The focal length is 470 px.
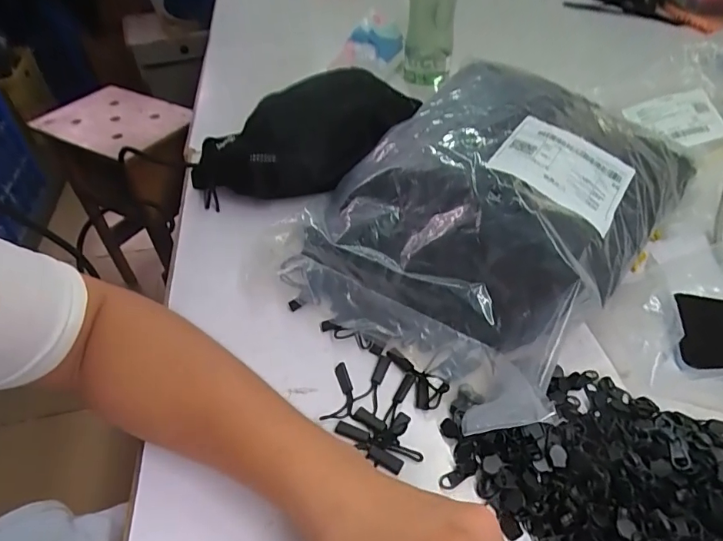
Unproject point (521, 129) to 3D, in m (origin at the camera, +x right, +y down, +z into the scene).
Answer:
(0.132, -0.117, 0.387)

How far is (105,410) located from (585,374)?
0.338 m

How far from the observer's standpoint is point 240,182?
19.64 inches

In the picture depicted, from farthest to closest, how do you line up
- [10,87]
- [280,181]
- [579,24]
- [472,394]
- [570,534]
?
[10,87]
[579,24]
[280,181]
[472,394]
[570,534]

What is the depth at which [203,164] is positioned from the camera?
496 millimetres

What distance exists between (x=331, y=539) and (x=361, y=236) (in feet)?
0.721

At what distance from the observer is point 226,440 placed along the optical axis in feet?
0.921

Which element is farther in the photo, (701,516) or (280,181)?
(280,181)

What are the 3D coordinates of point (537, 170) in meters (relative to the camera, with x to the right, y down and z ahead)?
(0.132, -0.075, 0.350)

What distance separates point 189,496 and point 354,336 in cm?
15.6

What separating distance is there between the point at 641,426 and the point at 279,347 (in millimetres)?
266

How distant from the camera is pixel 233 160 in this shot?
1.572ft

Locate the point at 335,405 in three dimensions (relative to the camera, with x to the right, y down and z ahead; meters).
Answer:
(-0.019, 0.098, 0.339)

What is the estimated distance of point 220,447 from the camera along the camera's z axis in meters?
0.281

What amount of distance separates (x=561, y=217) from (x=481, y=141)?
0.101 meters

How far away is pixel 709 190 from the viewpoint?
465 mm

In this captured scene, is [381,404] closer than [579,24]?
Yes

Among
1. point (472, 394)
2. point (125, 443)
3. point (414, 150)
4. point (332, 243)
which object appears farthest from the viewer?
point (125, 443)

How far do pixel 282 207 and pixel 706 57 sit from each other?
22.05 inches

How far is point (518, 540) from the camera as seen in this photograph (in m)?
0.272

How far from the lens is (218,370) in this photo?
0.300 meters

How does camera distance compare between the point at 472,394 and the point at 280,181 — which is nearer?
the point at 472,394

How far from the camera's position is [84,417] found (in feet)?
3.904
